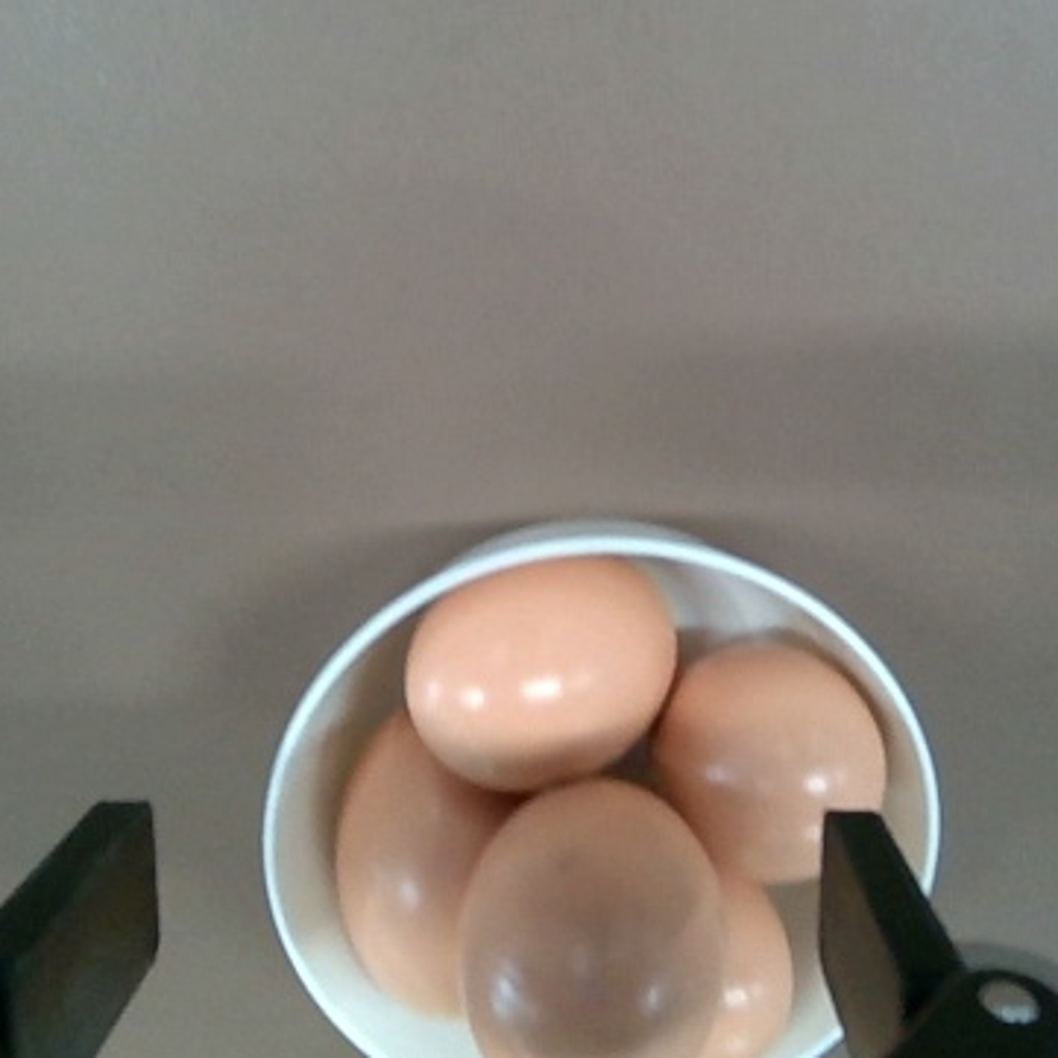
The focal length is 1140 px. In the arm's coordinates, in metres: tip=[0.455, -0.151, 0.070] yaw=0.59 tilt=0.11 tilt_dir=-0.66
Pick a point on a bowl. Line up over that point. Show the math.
Bowl: at (725, 599)
Spot straight below the gripper: (500, 747)
Offset right in the image ≈ 0.043 m
Offset up in the image ≈ 0.014 m
Image right, in the arm's axes = (cos(yaw), sin(yaw)) = (cos(0.59), sin(0.59)) = (0.831, 0.556)
Image up, in the arm's axes = (-sin(yaw), cos(yaw)) = (-0.556, 0.831)
Move = offset right * image right + offset up * image up = 0.043 * (0.831, 0.556) + 0.014 * (-0.556, 0.831) = (0.028, 0.036) m
New position = tip + move = (0.455, -0.151) + (0.028, 0.036) = (0.483, -0.115) m
Distance to move = sqrt(0.028^2 + 0.036^2) = 0.046 m
Lined up to begin with (within 0.02 m)? 0.046 >= 0.02, so no
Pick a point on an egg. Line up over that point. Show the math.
Egg: at (543, 663)
Spot straight below the gripper: (500, 747)
Offset right in the image ≈ 0.007 m
Offset up in the image ≈ 0.014 m
Image right, in the arm's axes = (cos(yaw), sin(yaw)) = (cos(0.59), sin(0.59)) = (0.831, 0.556)
Image up, in the arm's axes = (-sin(yaw), cos(yaw)) = (-0.556, 0.831)
Move = offset right * image right + offset up * image up = 0.007 * (0.831, 0.556) + 0.014 * (-0.556, 0.831) = (-0.002, 0.016) m
New position = tip + move = (0.455, -0.151) + (-0.002, 0.016) = (0.453, -0.135) m
Distance to move = sqrt((-0.002)^2 + 0.016^2) = 0.016 m
Lined up to begin with (within 0.02 m)? 0.016 < 0.02, so yes
